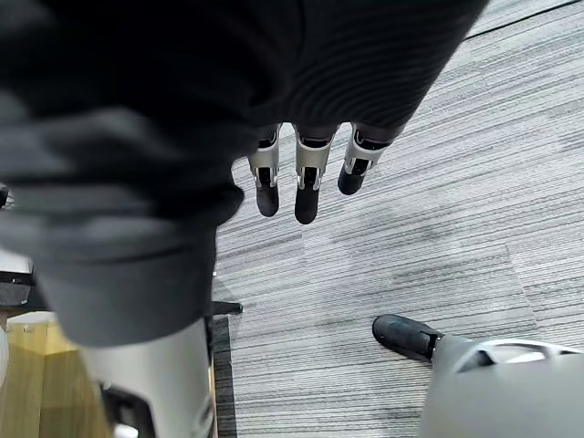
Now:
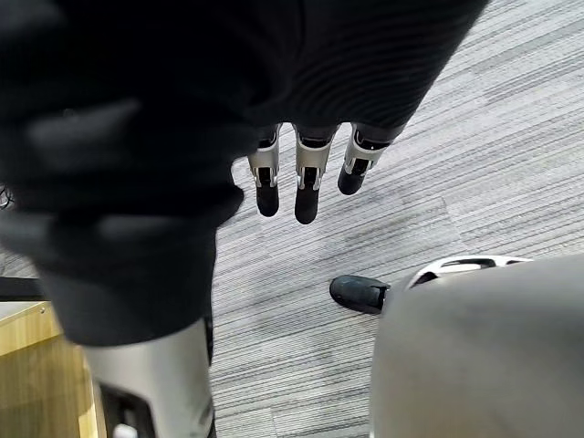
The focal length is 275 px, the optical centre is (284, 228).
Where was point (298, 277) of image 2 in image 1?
[339, 309]
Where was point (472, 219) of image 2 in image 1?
[538, 272]
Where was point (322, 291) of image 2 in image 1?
[363, 327]
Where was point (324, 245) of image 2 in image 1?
[369, 279]
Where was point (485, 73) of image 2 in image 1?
[561, 118]
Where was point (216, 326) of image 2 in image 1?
[249, 346]
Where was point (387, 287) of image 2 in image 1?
[438, 336]
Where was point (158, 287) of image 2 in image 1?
on the gripper
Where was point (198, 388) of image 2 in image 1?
on the gripper
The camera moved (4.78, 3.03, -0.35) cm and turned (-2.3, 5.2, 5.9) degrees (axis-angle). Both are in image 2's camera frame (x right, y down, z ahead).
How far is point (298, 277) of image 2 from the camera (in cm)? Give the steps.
Match in image 1: (339, 309)
Lens distortion: small
Without the rotation = (339, 309) rotated by (2.3, -5.2, -5.9) degrees = (320, 291)
Parallax in x = 320 − 298 = 22 px
Pixels from centre = 320 − 284 = 36 px
Depth = (focal length × move right − pixels from centre × move ahead) ÷ parallax = (275 × 4.78 − 36 × (-0.35)) ÷ 22 = (1314.5 − (-12.6)) ÷ 22 = 1327.1 ÷ 22 = 60.3 cm
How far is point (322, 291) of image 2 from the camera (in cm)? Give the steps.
Match in image 1: (363, 327)
Lens distortion: small
Without the rotation = (363, 327) rotated by (2.3, -5.2, -5.9) degrees = (345, 306)
Parallax in x = 345 − 322 = 23 px
Pixels from centre = 345 − 284 = 61 px
Depth = (focal length × move right − pixels from centre × move ahead) ÷ parallax = (275 × 4.78 − 61 × (-0.35)) ÷ 23 = (1314.5 − (-21.35)) ÷ 23 = 1335.85 ÷ 23 = 58.1 cm
